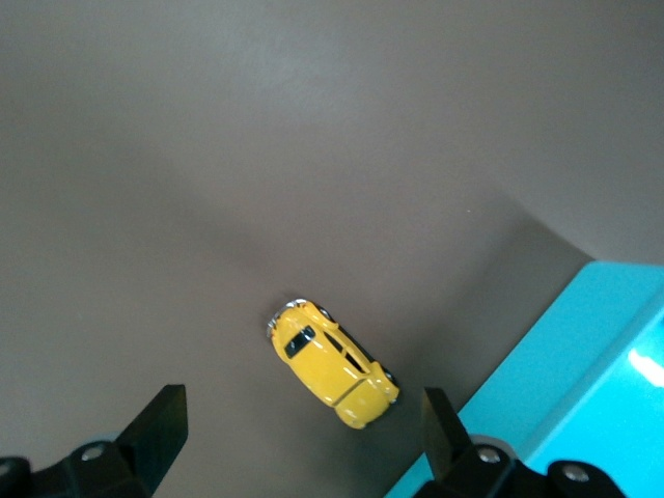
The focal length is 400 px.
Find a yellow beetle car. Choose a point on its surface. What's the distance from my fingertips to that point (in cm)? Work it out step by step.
Where the fingertips would meet: pixel (308, 396), depth: about 16.4 cm
Yellow beetle car: pixel (330, 363), depth: about 28.2 cm
Ahead = object depth - fingertip depth = 28.2 - 16.4 = 11.8 cm
Right of the fingertips: about 0.8 cm
Down from the fingertips: about 2.0 cm
Distance = sqrt(ahead^2 + right^2 + down^2) = sqrt(11.8^2 + 0.8^2 + 2.0^2) = 12.0 cm
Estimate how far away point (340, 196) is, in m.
0.297
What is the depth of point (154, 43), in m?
0.289
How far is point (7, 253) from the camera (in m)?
0.311
